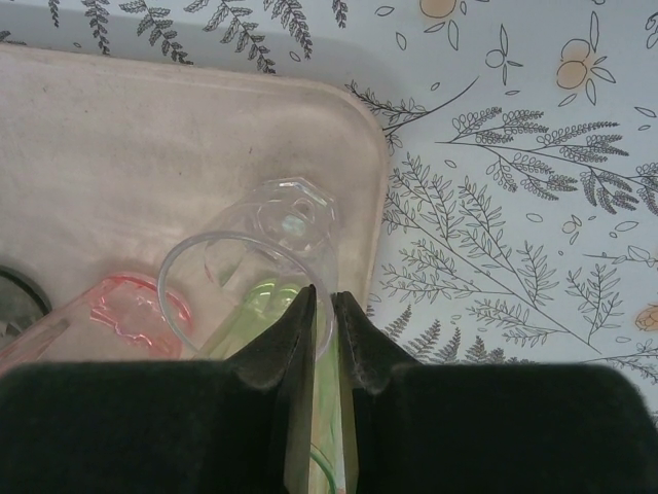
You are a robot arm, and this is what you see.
From where the picture was taken, point (27, 265) is about twenty-five centimetres away.
Point (116, 456) appears at a camera distance of three centimetres.
In the depth comparison of point (147, 155) and point (363, 324), the closer one is point (363, 324).
The image puts point (297, 152) at a depth of eighteen centimetres.
The camera depth at point (403, 349) is nine centimetres.
